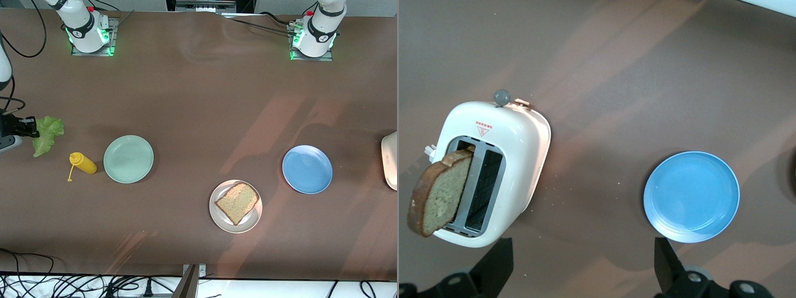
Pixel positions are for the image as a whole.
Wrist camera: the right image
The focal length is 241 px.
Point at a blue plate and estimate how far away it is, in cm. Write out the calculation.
Location: (691, 195)
Edge pixels: (643, 197), (739, 197)
Size in pixels = 739 - 643 = 96 px
Physical size ≈ 20.0 cm
Depth = focal length × physical size / size in pixels = 241 × 20.0 / 96 = 50.2 cm
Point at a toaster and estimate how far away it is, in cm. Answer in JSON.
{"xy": [517, 149], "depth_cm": 34.5}
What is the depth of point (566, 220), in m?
0.54
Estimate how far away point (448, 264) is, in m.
0.55
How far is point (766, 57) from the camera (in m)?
0.48
